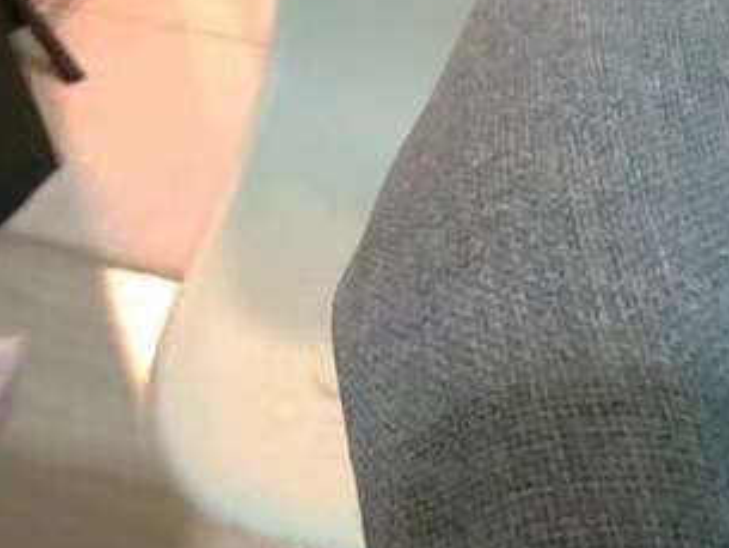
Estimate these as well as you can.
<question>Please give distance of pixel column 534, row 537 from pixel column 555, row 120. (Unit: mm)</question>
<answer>approximately 49 mm</answer>
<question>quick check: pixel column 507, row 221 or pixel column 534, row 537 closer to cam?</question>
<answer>pixel column 534, row 537</answer>
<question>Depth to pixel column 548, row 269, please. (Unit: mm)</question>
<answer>approximately 85 mm</answer>
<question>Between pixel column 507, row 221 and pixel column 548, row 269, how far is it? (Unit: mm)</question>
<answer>approximately 8 mm</answer>
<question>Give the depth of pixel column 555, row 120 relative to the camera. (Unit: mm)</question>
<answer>approximately 101 mm</answer>
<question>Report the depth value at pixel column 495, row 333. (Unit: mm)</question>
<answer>approximately 81 mm</answer>
